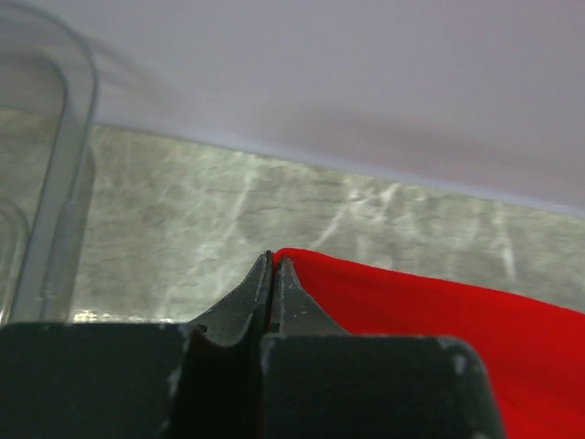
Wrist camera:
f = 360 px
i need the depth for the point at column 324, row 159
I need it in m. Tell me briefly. It's 0.258 meters away.
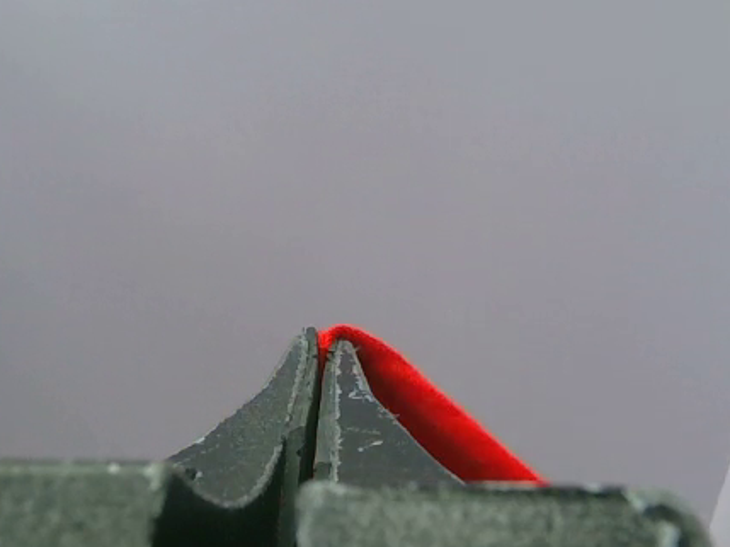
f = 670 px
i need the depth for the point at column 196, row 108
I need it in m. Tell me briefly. It's 0.643 meters away.
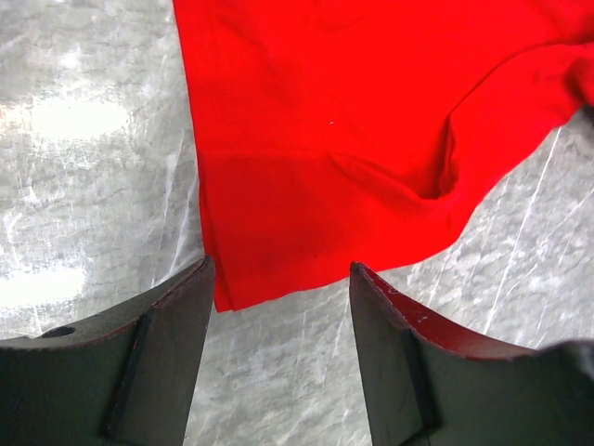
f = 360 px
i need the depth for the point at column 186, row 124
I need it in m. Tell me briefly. It's 0.199 meters away.
